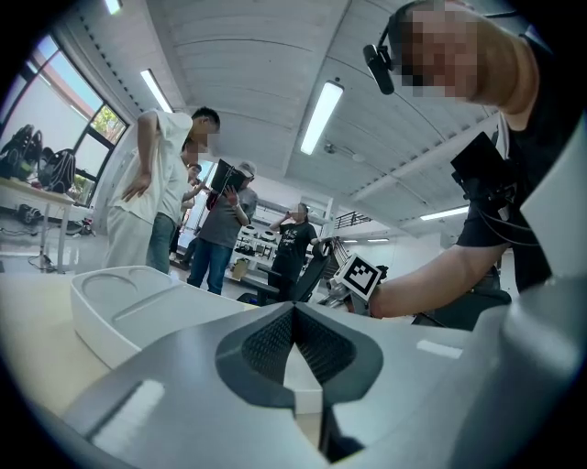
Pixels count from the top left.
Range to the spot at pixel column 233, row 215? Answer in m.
~1.19 meters.
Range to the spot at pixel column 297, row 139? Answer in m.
~2.09 meters.
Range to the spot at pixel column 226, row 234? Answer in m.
~1.16 meters.
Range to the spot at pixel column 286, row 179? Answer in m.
~3.33 meters.
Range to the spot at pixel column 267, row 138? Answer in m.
~2.31 meters.
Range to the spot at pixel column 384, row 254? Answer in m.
~4.65 meters.
